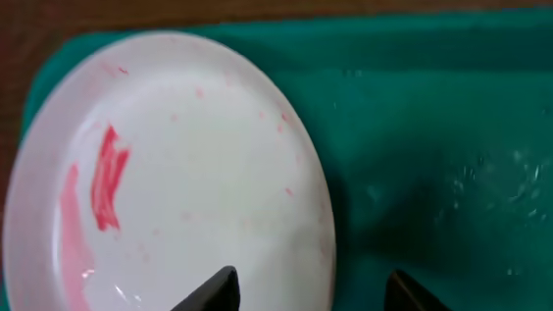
> Does the white plate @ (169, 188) lie closer than 7 centimetres to the tips of the claw?
no
> how far ahead along the gripper direction is the turquoise tray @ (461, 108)
I need it in cm.
4.7 centimetres.
> Horizontal and vertical move so the jaws point at the turquoise tray? I need it in cm.
The move is 5.7 centimetres right and 4.2 centimetres up.
